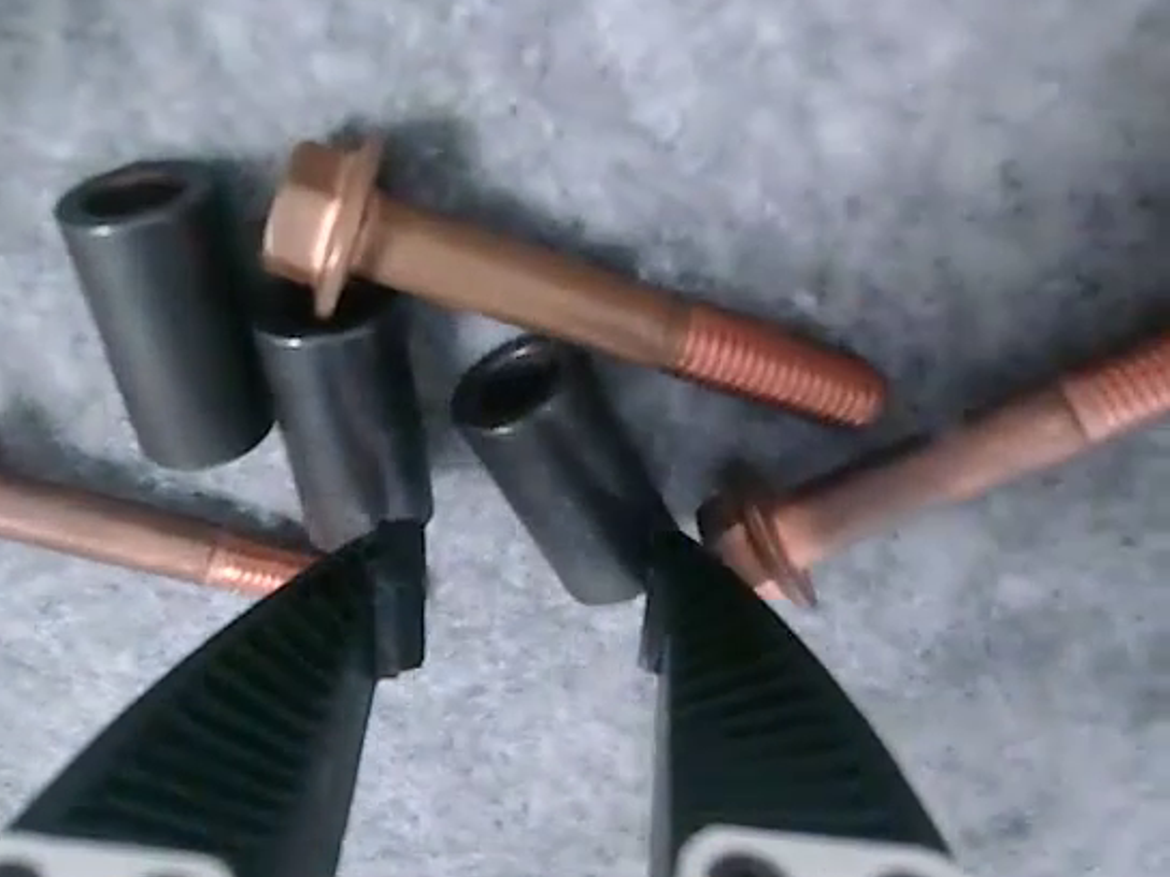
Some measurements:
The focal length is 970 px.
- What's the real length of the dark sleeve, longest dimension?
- 4 centimeters
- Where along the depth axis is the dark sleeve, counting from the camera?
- 12 centimeters
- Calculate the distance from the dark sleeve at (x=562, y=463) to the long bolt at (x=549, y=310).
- 2 centimeters
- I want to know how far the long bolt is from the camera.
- 11 centimeters
